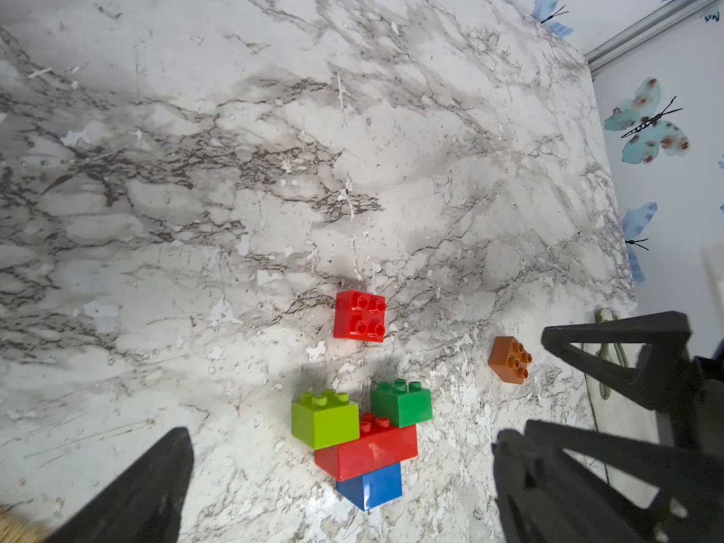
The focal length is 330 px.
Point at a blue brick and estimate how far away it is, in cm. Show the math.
Pixel: (373, 488)
Edges: (346, 498), (401, 480)
Apparent size = sqrt((401 - 346)^2 + (498 - 480)^2) = 58 px
Physical size: about 3.6 cm
Distance = focal length * physical size / apparent size = 330 * 3.6 / 58 = 20.5 cm
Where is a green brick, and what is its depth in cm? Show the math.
Pixel: (324, 417)
Edges: (292, 423), (359, 415)
Apparent size = sqrt((359 - 292)^2 + (423 - 415)^2) = 67 px
Physical size: about 4.2 cm
Distance = focal length * physical size / apparent size = 330 * 4.2 / 67 = 20.7 cm
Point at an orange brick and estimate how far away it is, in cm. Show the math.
Pixel: (510, 360)
Edges: (505, 381), (516, 339)
Apparent size = sqrt((516 - 505)^2 + (381 - 339)^2) = 43 px
Physical size: about 4.0 cm
Distance = focal length * physical size / apparent size = 330 * 4.0 / 43 = 30.7 cm
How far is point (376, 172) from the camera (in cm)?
28.7
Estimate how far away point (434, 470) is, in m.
0.266
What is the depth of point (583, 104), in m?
0.583
